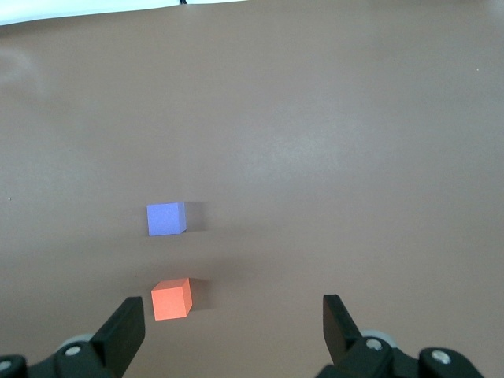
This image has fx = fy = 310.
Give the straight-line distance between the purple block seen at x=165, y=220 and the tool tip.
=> about 0.446 m
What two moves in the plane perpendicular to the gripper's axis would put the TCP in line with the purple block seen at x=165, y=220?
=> 0.154 m to the left, 0.046 m down
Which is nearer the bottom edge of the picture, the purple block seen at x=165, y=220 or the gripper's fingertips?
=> the gripper's fingertips
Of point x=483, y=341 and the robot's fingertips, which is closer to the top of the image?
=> the robot's fingertips
